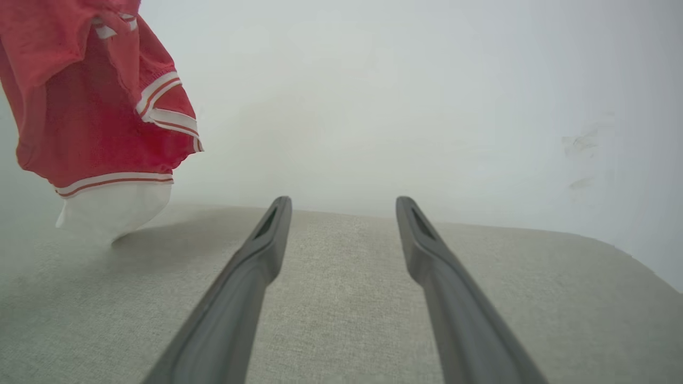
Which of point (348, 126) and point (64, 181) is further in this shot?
point (348, 126)

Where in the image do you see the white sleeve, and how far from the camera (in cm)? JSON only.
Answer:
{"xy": [112, 213], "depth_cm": 31.8}

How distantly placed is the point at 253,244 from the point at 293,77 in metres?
0.55

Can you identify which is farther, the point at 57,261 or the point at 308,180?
the point at 308,180

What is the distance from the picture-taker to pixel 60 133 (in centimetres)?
25.3

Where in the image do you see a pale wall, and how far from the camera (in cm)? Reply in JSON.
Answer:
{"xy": [373, 96], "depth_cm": 54.2}

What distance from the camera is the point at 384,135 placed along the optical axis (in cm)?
56.7

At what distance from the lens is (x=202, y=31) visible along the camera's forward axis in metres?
0.56

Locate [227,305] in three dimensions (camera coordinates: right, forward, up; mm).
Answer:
(-28, 64, -29)

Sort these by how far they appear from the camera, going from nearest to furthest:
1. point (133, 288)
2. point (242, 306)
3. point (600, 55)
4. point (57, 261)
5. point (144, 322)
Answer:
point (242, 306)
point (144, 322)
point (133, 288)
point (57, 261)
point (600, 55)

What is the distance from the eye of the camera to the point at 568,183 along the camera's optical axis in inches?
20.92

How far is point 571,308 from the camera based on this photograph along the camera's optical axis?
0.26 metres

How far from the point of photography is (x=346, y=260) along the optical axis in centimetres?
33.2

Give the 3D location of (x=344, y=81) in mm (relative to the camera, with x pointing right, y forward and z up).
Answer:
(8, 543, 227)

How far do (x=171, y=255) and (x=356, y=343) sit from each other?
10.71 inches

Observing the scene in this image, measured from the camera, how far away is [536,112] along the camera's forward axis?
0.50 m

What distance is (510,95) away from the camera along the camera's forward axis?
1.627ft

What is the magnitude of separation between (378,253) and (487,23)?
45.8 cm

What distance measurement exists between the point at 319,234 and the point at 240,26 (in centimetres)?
47.6
